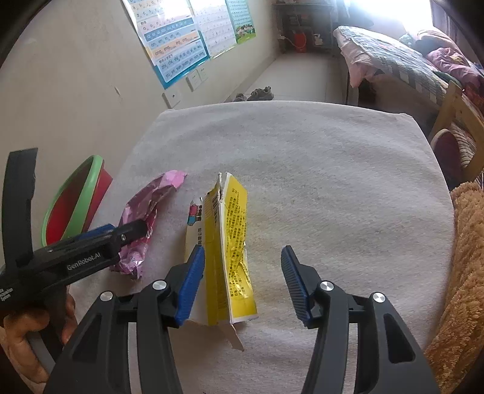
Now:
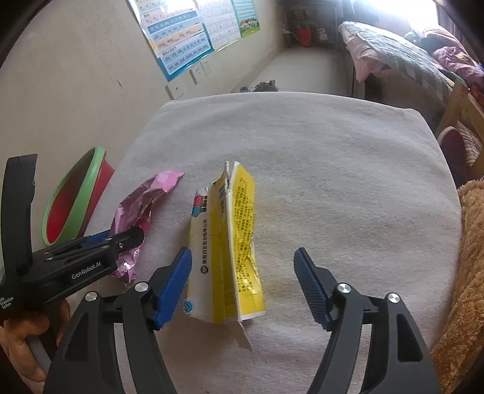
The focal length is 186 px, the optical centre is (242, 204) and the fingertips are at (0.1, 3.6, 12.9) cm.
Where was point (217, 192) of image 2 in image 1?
[210, 203]
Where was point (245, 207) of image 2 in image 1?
[237, 217]
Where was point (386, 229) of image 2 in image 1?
[376, 235]
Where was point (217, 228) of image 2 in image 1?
[211, 236]
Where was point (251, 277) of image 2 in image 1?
[243, 282]
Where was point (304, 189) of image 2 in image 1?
[295, 198]
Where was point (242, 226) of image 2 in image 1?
[234, 235]
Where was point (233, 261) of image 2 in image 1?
[225, 268]
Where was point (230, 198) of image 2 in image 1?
[222, 208]
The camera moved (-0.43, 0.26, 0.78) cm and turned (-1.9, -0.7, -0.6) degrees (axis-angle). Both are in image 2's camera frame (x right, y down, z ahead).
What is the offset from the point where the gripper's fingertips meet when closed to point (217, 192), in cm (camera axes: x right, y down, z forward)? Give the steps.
Match in image 1: (210, 203)
Lens distortion: small
With the camera's turn undone = (210, 203) rotated by (1.9, 0.7, 0.6) degrees = (212, 197)
Parallax in x = 212 - 217 = -5 px, too small to triangulate
Depth ≈ 15.2 cm
Right of the camera = (x - centre x) * depth / focal length = (217 - 242) * 15.2 / 186 = -2.0 cm
Down from the camera = (y - centre y) * depth / focal length = (192 - 204) * 15.2 / 186 = -1.0 cm
From the fingertips = (right, down, depth) - fingertips = (-2.0, -1.0, 15.2) - (0.1, 3.6, 12.9) = (-2.1, -4.6, 2.3) cm
Would closing now pinch that exact spot? no
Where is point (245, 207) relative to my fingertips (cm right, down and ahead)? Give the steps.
Match in image 1: (237, 217)
Lens distortion: small
With the camera's turn undone = (237, 217) rotated by (1.9, 0.7, 0.6) degrees = (239, 211)
Parallax in x = 239 - 245 = -6 px, too small to triangulate
Depth ≈ 13.9 cm
Right of the camera = (x - centre x) * depth / focal length = (245 - 242) * 13.9 / 186 = 0.2 cm
Down from the camera = (y - centre y) * depth / focal length = (207 - 204) * 13.9 / 186 = 0.2 cm
From the fingertips = (right, down, depth) - fingertips = (0.2, 0.2, 13.9) - (0.1, 3.6, 12.9) = (0.1, -3.4, 1.0) cm
Would closing now pinch that exact spot? no
